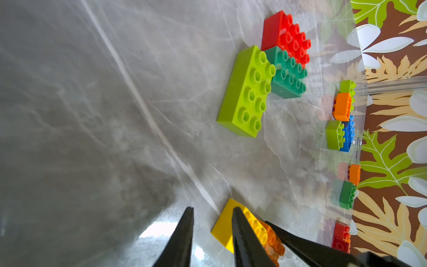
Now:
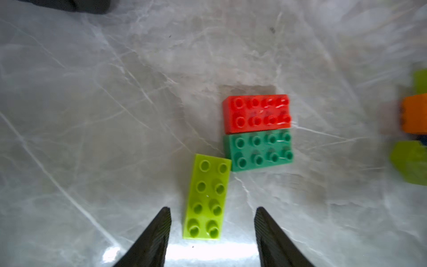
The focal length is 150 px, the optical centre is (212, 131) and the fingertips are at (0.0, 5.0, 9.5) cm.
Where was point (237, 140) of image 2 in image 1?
[283, 53]
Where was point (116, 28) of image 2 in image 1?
out of view
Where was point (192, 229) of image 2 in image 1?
[245, 114]
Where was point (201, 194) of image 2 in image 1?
[256, 84]
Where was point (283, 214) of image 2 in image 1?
[279, 143]
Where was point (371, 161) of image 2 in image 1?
[319, 127]
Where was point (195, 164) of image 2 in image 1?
[254, 52]
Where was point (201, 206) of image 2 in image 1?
[254, 96]
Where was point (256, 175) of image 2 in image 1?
[272, 103]
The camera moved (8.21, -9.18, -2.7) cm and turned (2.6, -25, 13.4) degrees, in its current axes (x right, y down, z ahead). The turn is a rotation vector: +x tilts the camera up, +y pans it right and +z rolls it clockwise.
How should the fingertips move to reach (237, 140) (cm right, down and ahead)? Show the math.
Match in image 1: (283, 53)
Lens distortion: small
With the camera's turn undone = (283, 53) rotated by (-2.6, 25, -13.4) degrees = (356, 8)
Disparity in y = 8 − 140 = -132 px
Pixels from centre = 8 − 131 = -123 px
Depth = (focal length × move down − pixels from centre × move ahead) / disparity = (150 × (-9.18) − (-123) × (-2.7)) / (-132) = (-1377 − 332.1) / (-132) = -1709.1 / (-132) = 12.9 cm
Right of the camera = (x − centre x) × depth / focal length = (237 − 212) × 12.9 / 150 = 2.1 cm
Down from the camera = (y − centre y) × depth / focal length = (140 − 131) × 12.9 / 150 = 0.8 cm
Offset = (right, down, depth) − fingertips = (2.1, 0.8, 12.9) − (0.0, 5.0, 9.5) = (2.1, -4.2, 3.4) cm
Would the fingertips close on that exact spot? no
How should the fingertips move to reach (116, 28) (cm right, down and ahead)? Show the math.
Match in image 1: out of view, so can't triangulate
Depth by eye ≈ 13.5 cm
Right of the camera ≈ -8.6 cm
Down from the camera ≈ -8.7 cm
Offset = (right, down, depth) − fingertips = (-8.6, -8.7, 13.5) − (0.0, 5.0, 9.5) = (-8.6, -13.7, 4.0) cm
Would the fingertips close on that exact spot? no
